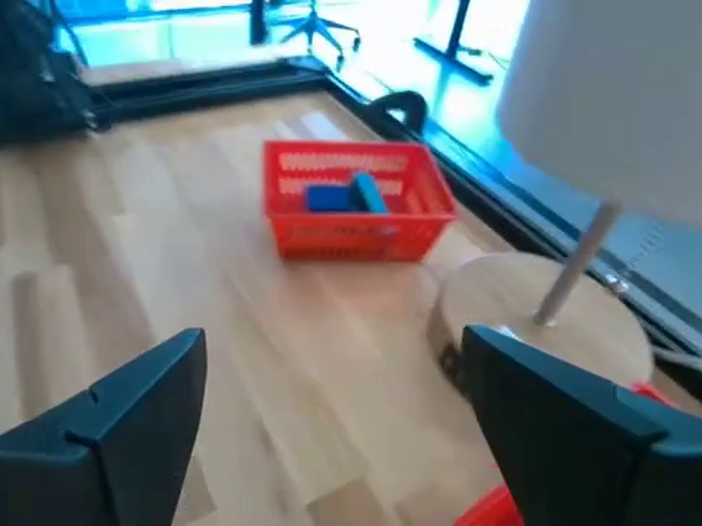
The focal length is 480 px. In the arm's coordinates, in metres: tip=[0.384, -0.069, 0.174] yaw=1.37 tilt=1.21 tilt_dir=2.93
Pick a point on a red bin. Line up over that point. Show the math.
Red bin: at (395, 235)
Where the gripper would land: below the picture
Gap right in the picture: about 0.068 m
Gap up in the picture: about 0.230 m
Picture right, in the arm's axes = (cos(yaw), sin(yaw)) = (cos(1.37), sin(1.37)) = (0.199, 0.980)
Picture up, in the arm's axes = (-sin(yaw), cos(yaw)) = (-0.980, 0.199)
Move = gap right * picture right + gap up * picture up = 0.068 * (0.199, 0.980) + 0.230 * (-0.980, 0.199) = (-0.212, 0.112) m
Target = tip + move = (0.384, -0.069) + (-0.212, 0.112) = (0.172, 0.043) m
Distance to move = sqrt((-0.212)^2 + 0.112^2) = 0.240 m
Lined up already (within 0.02 m)? 0.240 >= 0.02, so no
